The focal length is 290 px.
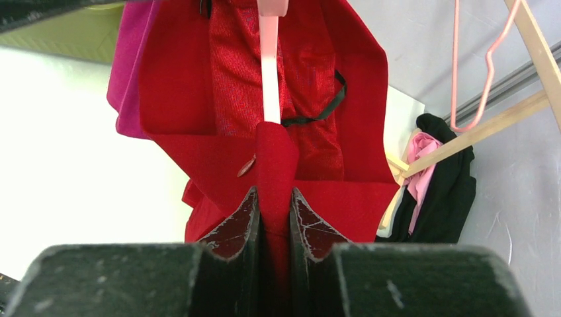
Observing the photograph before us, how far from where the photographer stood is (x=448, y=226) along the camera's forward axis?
528 millimetres

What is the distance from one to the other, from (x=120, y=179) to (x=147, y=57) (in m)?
0.40

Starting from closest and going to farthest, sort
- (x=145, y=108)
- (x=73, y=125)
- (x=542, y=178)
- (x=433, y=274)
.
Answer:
(x=433, y=274), (x=145, y=108), (x=542, y=178), (x=73, y=125)

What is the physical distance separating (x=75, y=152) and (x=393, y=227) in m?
0.61

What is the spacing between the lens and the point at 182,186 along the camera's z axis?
52.1 cm

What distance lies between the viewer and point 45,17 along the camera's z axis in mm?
103

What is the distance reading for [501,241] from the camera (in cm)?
46.5

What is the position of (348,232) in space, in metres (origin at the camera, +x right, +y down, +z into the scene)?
(0.044, 0.046, 0.180)

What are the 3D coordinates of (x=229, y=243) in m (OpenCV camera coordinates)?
(-0.013, 0.023, 0.078)

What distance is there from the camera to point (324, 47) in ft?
0.76

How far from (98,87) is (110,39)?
109 millimetres

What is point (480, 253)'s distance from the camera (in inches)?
1.37

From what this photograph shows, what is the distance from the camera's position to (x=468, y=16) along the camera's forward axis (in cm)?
54.8

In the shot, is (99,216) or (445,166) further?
(445,166)

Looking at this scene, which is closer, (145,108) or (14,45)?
(145,108)

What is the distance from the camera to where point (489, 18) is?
53.6 cm

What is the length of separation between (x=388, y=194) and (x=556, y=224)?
0.38m

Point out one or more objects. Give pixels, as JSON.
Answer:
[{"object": "hanger", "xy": [268, 66]}]
